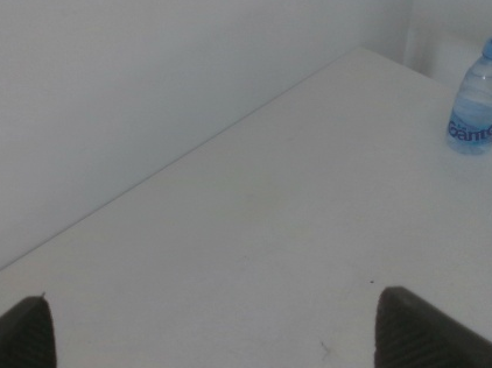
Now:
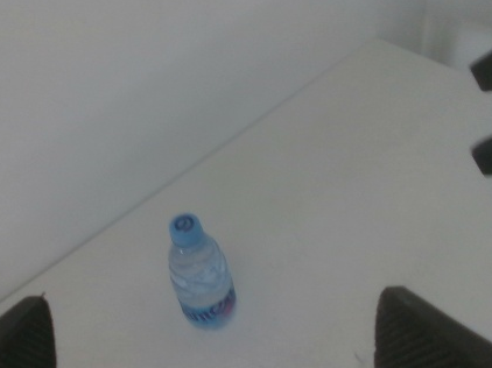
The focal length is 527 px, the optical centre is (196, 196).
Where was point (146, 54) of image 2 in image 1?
[138, 46]
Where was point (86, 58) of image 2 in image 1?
[80, 47]
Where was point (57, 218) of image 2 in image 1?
[42, 201]
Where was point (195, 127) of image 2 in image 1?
[181, 121]
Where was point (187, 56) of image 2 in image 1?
[177, 51]
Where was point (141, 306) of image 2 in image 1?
[120, 291]
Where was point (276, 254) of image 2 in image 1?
[253, 247]
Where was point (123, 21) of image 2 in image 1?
[117, 13]
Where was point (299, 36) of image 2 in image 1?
[286, 39]
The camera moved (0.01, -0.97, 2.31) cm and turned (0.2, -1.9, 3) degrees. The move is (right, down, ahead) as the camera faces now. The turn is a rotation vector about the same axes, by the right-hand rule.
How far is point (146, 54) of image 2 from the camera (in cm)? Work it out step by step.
In image 1: (138, 46)
Lens distortion: small
Corrected for the turn = (138, 46) rotated by (-0.2, 1.9, -3) degrees = (148, 51)
Disparity in y = 51 - 54 = -3 px, too small to triangulate
Estimated depth: about 64.3 cm
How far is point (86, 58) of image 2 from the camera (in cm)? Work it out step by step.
In image 1: (80, 47)
Lens distortion: small
Corrected for the turn = (80, 47) rotated by (-0.2, 1.9, -3) degrees = (91, 56)
Disparity in x = 91 - 86 = 5 px, too small to triangulate
Estimated depth: about 59.5 cm
